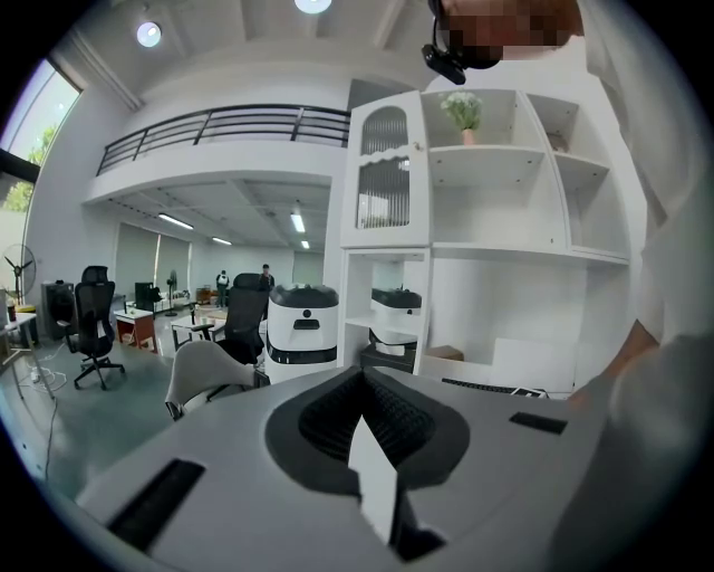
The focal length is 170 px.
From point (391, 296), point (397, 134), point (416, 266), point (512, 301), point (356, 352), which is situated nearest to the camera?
point (397, 134)

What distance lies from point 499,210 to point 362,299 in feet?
2.172

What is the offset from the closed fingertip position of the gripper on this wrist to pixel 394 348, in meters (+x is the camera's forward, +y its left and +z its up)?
(0.531, -0.129, -0.199)

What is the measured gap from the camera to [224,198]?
237.9cm

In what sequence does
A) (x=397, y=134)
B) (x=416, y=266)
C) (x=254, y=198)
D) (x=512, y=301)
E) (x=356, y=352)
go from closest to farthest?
1. (x=397, y=134)
2. (x=356, y=352)
3. (x=512, y=301)
4. (x=416, y=266)
5. (x=254, y=198)

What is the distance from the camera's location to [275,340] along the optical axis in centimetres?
102.0

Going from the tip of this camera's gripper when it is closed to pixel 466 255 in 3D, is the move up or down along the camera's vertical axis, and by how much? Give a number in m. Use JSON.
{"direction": "up", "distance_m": 0.150}

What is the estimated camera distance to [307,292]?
1.088m

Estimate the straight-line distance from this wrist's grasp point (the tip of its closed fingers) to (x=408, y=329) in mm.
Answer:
419

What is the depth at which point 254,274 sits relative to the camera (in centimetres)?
154.2

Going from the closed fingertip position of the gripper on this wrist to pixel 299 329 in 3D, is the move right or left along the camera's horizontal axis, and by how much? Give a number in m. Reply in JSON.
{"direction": "left", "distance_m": 0.395}

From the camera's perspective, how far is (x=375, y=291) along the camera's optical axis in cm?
142.0

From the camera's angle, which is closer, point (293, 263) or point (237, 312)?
point (237, 312)

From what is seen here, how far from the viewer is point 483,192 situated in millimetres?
550

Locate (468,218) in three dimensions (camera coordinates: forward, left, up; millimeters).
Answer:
(590, -437, 268)

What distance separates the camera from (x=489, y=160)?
0.396m

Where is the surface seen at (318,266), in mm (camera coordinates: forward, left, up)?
(4330, 1079, 473)

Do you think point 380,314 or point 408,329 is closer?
point 408,329

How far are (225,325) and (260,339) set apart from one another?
500 mm

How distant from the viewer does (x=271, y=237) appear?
3930mm

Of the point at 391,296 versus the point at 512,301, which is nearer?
the point at 512,301

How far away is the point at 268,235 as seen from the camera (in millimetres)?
4026

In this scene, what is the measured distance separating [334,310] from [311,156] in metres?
1.849

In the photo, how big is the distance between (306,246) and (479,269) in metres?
3.770

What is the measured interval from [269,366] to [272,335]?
25.4 cm

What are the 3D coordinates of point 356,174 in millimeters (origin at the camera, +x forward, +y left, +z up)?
(540, 12, 391)

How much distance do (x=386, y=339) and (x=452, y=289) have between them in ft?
2.138
